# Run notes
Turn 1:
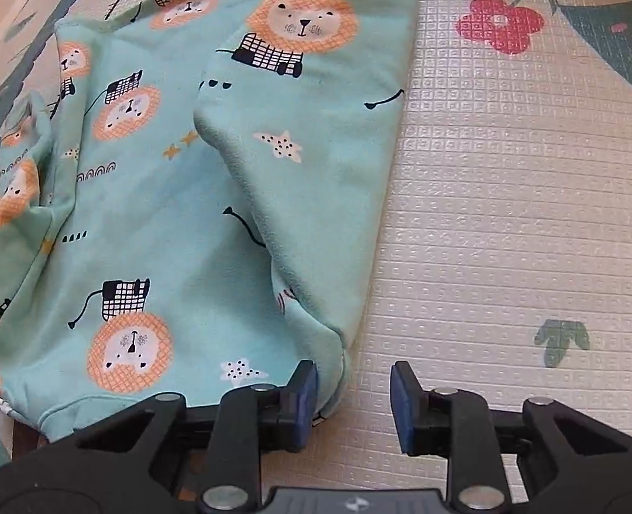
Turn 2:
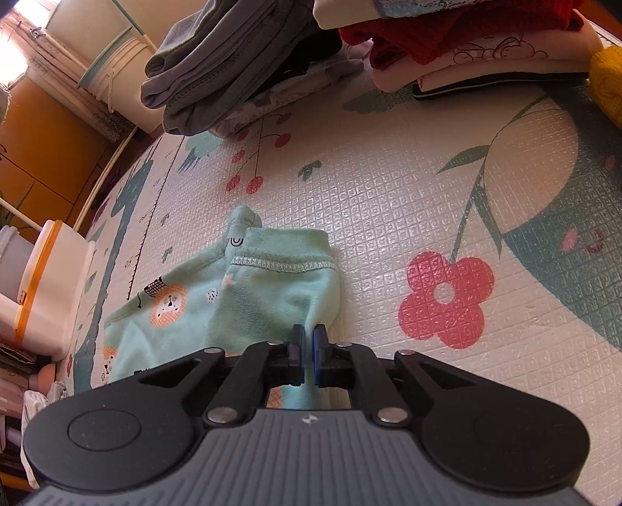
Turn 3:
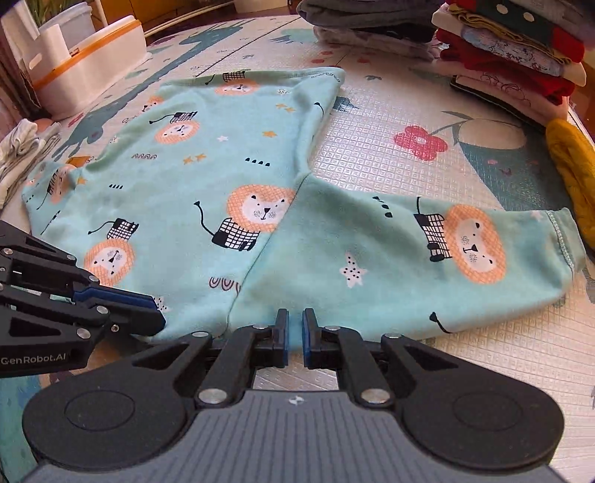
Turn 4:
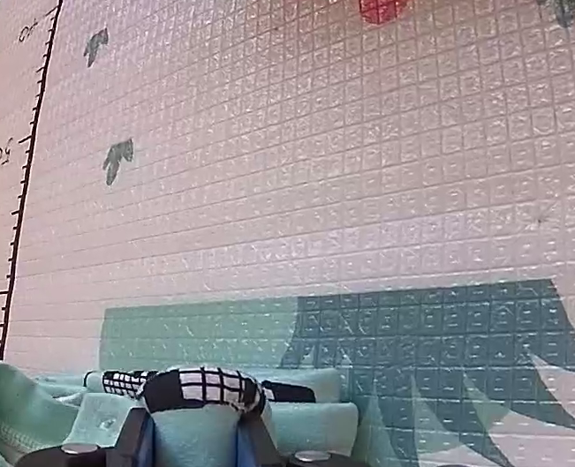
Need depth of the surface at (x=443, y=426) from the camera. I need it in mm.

175 mm

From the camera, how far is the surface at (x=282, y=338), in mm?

222 mm

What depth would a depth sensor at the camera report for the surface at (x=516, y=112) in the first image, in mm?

213 mm

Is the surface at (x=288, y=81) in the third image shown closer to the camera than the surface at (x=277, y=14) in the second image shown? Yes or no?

No

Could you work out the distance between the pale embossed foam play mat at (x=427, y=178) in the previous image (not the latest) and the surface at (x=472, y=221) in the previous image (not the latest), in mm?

63 mm

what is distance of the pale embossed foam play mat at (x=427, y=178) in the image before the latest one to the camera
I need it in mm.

225 mm

